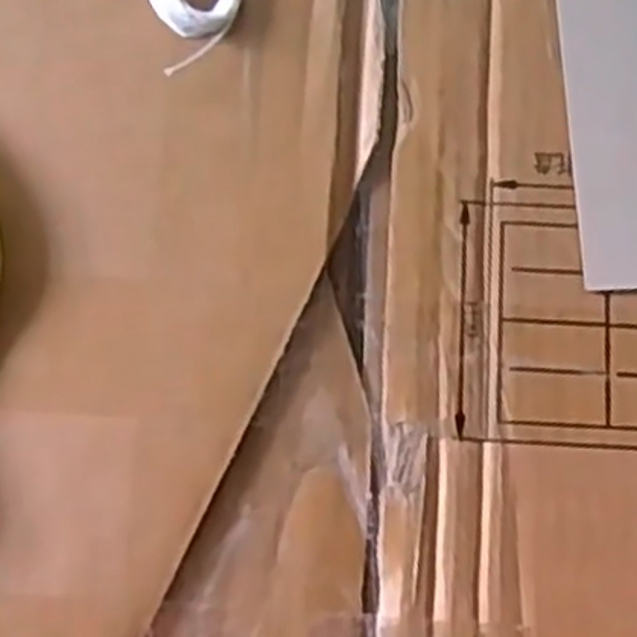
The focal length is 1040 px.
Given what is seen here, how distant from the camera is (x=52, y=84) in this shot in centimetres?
33.2

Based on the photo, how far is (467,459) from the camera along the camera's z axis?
0.303 metres

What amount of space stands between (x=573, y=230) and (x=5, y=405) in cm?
17.8

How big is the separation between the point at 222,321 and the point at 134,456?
0.047 metres

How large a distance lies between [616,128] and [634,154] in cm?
1.0

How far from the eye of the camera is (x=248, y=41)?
33.4 centimetres

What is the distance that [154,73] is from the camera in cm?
33.4

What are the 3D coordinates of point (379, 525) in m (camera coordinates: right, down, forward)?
(0.018, 0.060, 0.303)

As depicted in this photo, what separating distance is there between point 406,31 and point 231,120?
0.064 meters

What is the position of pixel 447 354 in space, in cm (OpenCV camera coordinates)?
(3.9, 1.1, 30.9)

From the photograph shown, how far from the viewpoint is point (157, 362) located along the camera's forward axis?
12.14 inches

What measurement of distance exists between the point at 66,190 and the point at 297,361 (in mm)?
89

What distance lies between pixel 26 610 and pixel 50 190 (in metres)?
0.124

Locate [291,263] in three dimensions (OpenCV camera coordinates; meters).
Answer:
(-0.008, -0.017, 0.316)

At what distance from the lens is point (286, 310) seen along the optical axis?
0.313 m

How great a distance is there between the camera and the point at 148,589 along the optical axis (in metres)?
0.295

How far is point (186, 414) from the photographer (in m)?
0.305

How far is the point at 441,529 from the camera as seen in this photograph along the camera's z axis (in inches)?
11.78
